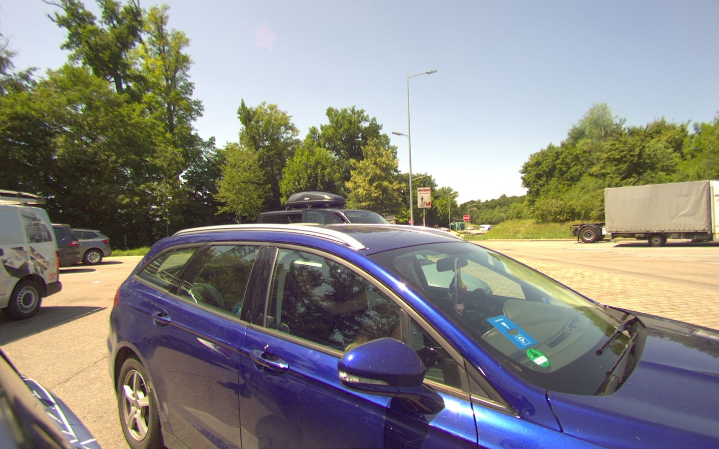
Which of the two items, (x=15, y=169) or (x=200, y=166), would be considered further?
(x=200, y=166)

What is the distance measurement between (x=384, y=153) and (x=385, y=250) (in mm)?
22489

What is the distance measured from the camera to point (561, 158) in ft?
147

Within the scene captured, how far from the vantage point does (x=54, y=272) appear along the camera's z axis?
6980mm

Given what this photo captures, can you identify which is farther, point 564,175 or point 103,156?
point 564,175

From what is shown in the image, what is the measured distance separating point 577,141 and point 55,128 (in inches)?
2168

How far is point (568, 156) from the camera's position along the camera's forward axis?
46359mm

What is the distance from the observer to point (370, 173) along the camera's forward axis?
940 inches

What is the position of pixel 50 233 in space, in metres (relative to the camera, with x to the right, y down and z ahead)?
(-5.65, 0.18, 6.96)

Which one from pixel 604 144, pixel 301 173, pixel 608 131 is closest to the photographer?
pixel 301 173

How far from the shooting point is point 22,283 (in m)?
6.24

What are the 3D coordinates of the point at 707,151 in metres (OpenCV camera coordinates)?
(32.07, -6.30, 33.85)

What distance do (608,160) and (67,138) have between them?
46071 millimetres

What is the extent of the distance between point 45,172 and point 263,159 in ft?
82.8

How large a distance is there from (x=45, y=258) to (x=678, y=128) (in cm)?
5036

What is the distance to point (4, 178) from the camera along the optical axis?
2229 centimetres

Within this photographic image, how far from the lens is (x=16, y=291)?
6.12m

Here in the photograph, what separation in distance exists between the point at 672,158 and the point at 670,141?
1816mm

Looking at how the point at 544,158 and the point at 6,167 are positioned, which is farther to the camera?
the point at 544,158

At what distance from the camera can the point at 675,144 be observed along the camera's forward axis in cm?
3828

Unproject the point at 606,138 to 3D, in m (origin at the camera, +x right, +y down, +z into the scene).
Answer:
(29.80, -9.71, 44.12)

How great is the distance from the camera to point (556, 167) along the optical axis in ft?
153

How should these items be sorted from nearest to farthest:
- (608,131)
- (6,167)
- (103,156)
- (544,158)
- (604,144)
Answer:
(6,167), (103,156), (604,144), (608,131), (544,158)
